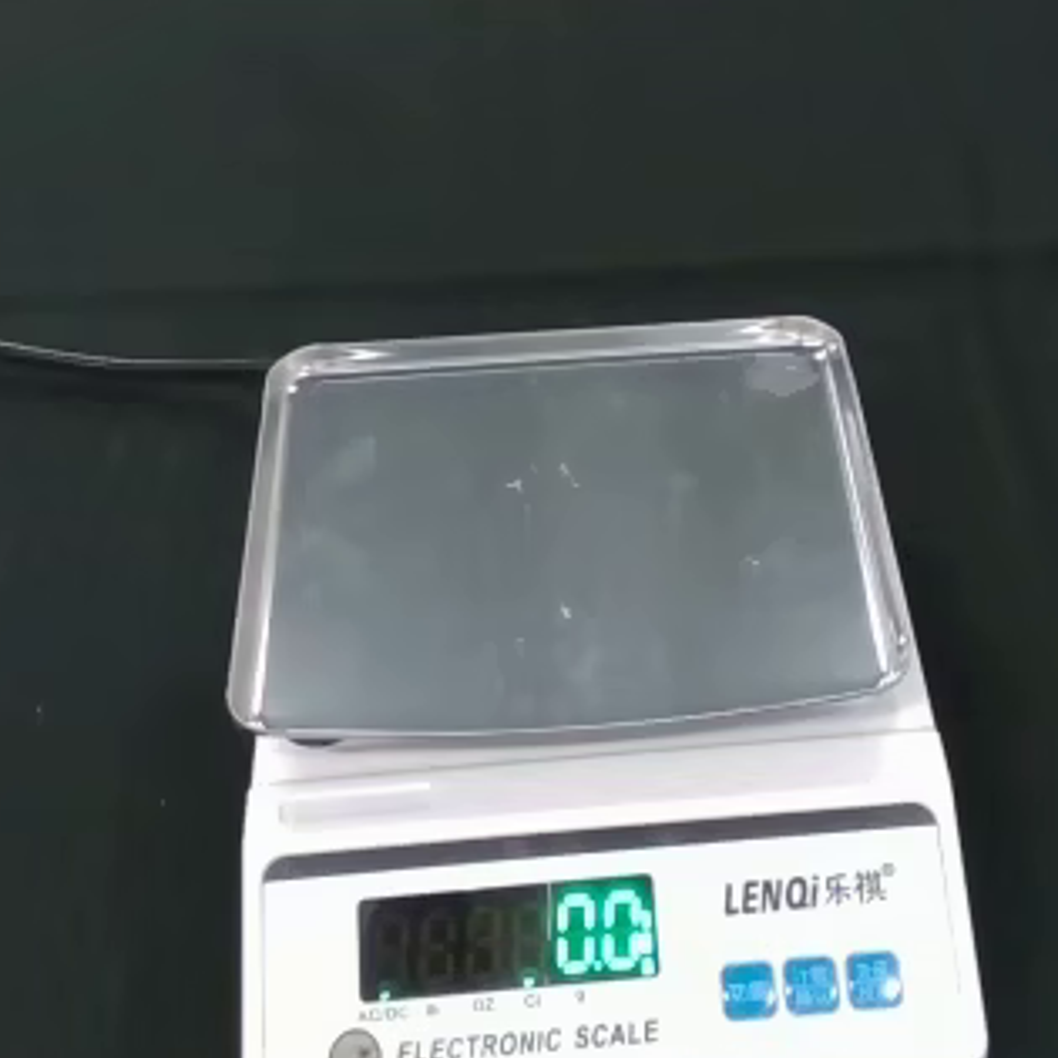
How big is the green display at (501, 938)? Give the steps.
Real span ≈ 7.6 cm
Edges: (361, 951), (655, 925)
Span in the image = √((655 - 361)² + (951 - 925)²) = 295 px
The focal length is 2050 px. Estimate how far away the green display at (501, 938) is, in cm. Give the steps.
Depth = focal length · real span / span in the image = 2050 · 7.6 / 295 = 52.8 cm
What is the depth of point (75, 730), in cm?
63.6
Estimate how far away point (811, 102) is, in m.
0.89
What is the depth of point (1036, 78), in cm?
90.0
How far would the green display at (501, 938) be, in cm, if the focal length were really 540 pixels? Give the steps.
Depth = focal length · real span / span in the image = 540 · 7.6 / 295 = 13.9 cm
